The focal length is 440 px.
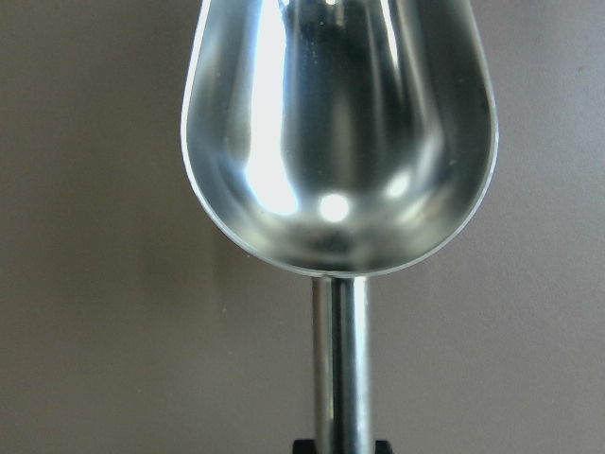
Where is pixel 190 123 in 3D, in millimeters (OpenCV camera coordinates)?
(-38, -35, 148)

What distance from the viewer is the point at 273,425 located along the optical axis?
0.203m

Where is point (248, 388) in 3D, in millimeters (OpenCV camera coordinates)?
(-26, 75, 203)

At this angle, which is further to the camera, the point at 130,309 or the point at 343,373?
the point at 130,309

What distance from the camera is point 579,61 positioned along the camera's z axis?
20.7cm

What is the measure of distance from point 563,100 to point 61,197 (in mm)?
238

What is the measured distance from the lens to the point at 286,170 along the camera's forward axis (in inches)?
6.14

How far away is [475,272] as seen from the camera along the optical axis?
20.6 centimetres

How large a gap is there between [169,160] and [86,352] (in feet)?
0.314

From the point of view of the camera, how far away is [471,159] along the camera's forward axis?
0.542 feet

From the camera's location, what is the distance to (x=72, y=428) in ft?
0.654

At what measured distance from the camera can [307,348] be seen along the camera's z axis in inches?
8.01

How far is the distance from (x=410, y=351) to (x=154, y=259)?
0.126m

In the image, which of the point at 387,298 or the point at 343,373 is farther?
the point at 387,298

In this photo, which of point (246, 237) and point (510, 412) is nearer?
point (246, 237)

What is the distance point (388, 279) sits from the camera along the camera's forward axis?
0.671 ft

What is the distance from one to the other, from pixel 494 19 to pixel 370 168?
0.110 metres

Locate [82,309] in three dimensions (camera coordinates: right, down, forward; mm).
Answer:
(-101, 38, 199)

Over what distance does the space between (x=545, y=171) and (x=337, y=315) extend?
0.138 meters

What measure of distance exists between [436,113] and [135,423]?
18.8 centimetres

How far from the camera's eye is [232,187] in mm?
149
